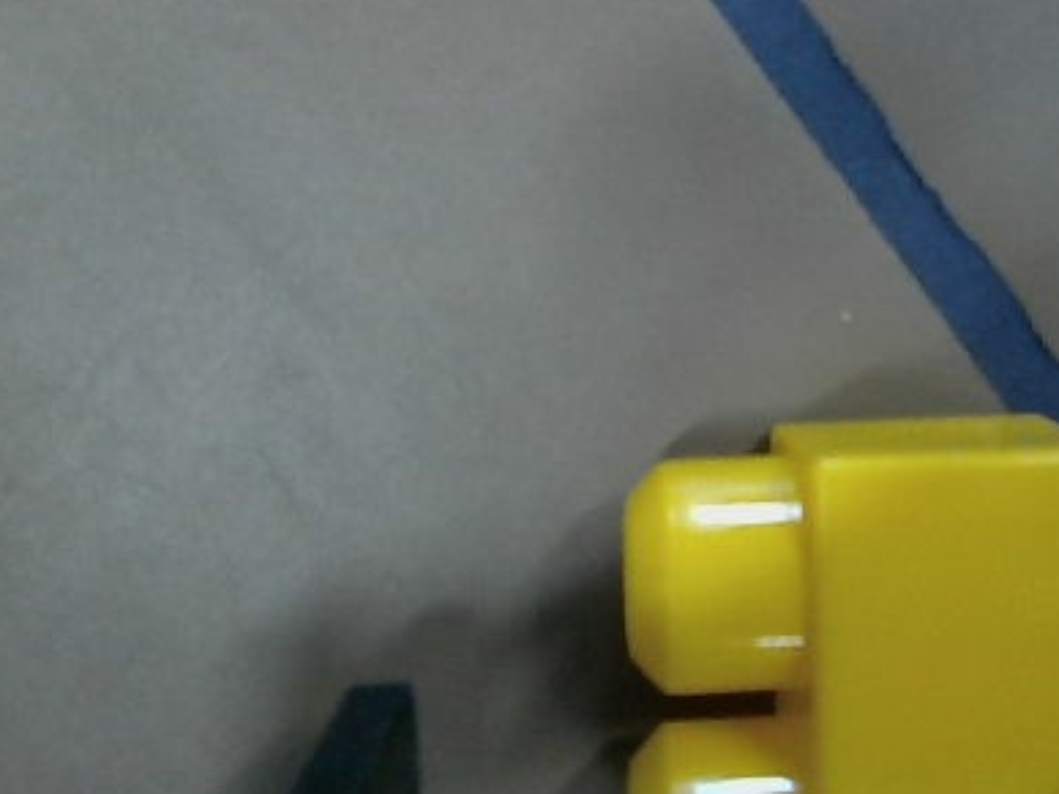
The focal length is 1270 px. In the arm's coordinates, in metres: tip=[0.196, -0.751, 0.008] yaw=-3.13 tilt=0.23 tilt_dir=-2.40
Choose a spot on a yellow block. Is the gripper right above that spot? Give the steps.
Yellow block: at (929, 582)
Where the gripper would land: (812, 701)
Gap right in the image ≈ 0.008 m
Gap up in the image ≈ 0.020 m
Image right, in the arm's axes = (cos(yaw), sin(yaw)) = (cos(-3.13), sin(-3.13)) = (-1.000, -0.012)
Image up, in the arm's axes = (-sin(yaw), cos(yaw)) = (0.012, -1.000)
Move = gap right * image right + gap up * image up = 0.008 * (-1.000, -0.012) + 0.020 * (0.012, -1.000) = (-0.008, -0.020) m
New position = tip + move = (0.196, -0.751) + (-0.008, -0.020) = (0.188, -0.771) m
Length of the move = sqrt((-0.008)^2 + (-0.020)^2) = 0.022 m
Lined up (within 0.02 m)? 0.022 >= 0.02, so no
